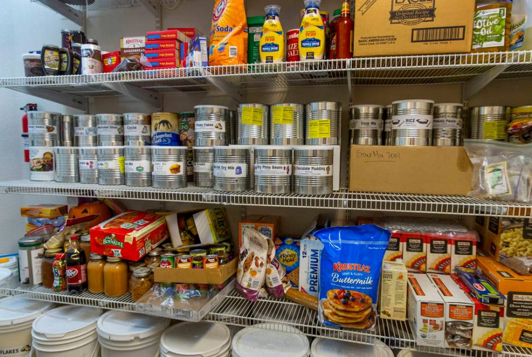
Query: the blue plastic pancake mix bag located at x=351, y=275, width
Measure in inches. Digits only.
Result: 8.7
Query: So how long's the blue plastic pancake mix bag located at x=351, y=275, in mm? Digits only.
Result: 368
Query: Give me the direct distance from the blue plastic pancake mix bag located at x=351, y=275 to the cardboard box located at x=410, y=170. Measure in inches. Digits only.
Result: 17.2
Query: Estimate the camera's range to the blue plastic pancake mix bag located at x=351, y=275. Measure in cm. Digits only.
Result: 134.8
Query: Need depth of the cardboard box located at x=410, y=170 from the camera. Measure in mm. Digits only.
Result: 1359
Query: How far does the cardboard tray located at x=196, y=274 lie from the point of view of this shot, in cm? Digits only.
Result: 149.1
